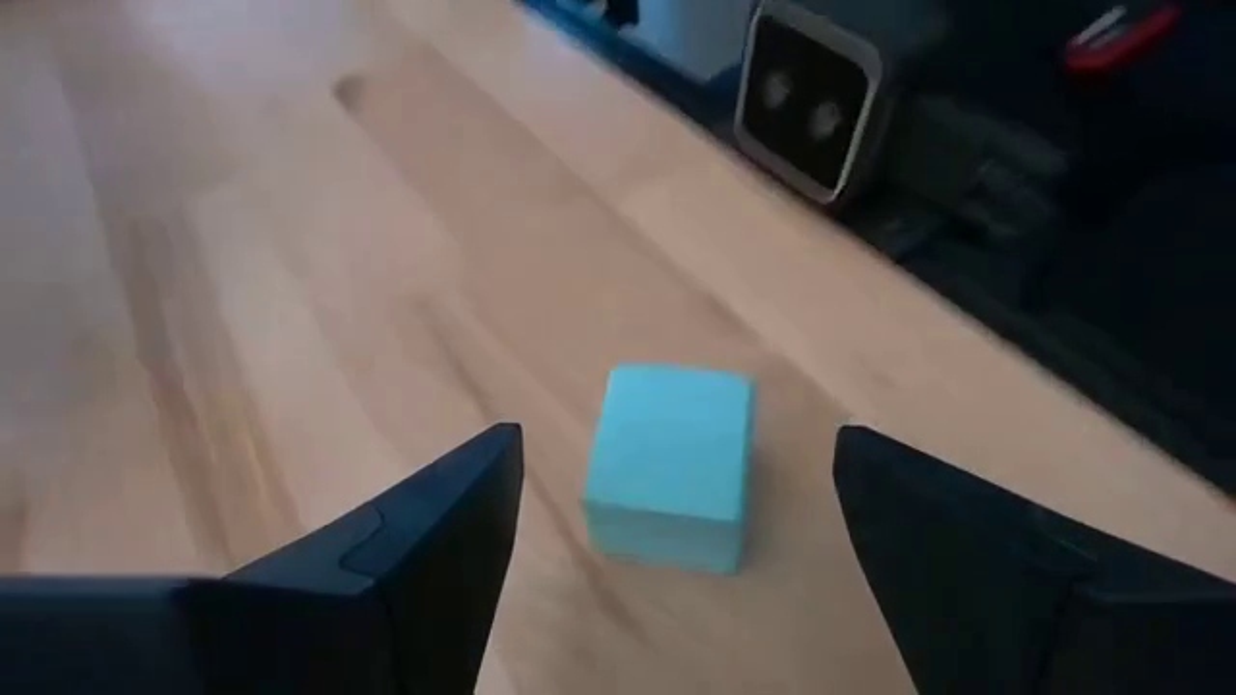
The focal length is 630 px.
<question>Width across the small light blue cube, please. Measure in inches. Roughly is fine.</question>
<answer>1 inch</answer>
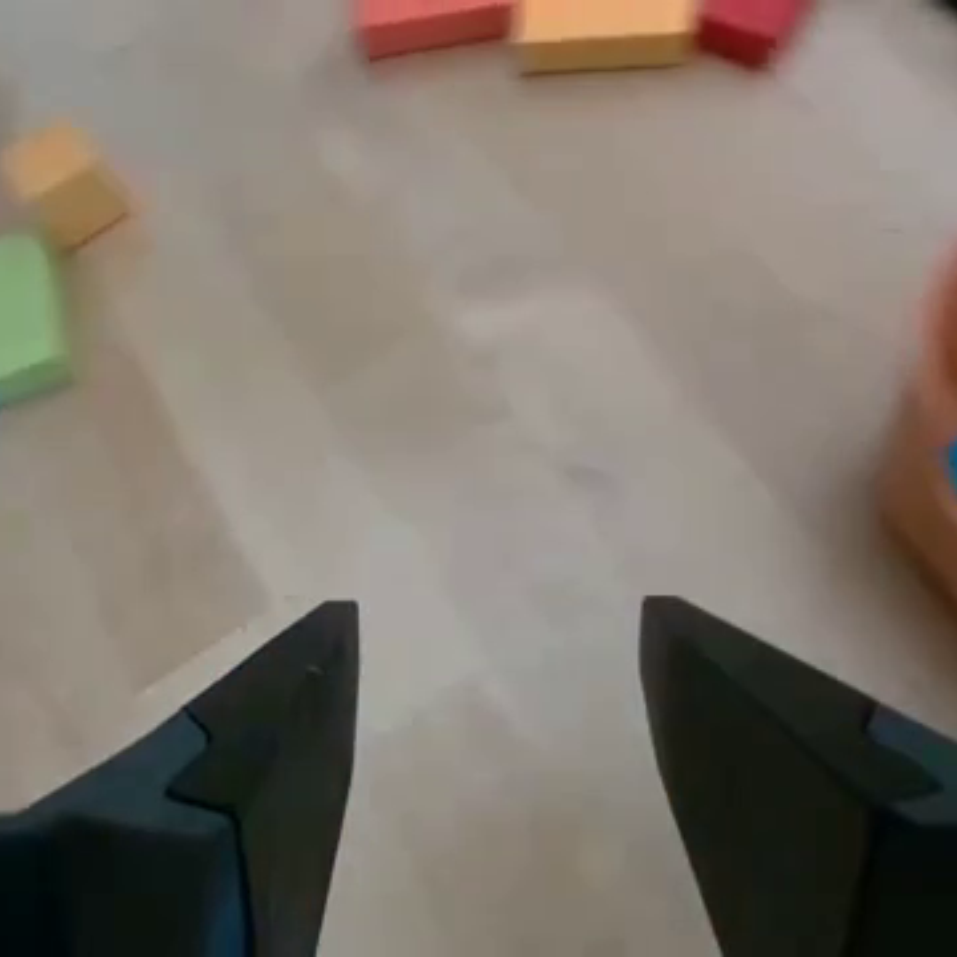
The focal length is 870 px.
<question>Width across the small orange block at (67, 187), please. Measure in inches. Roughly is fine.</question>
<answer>1 inch</answer>
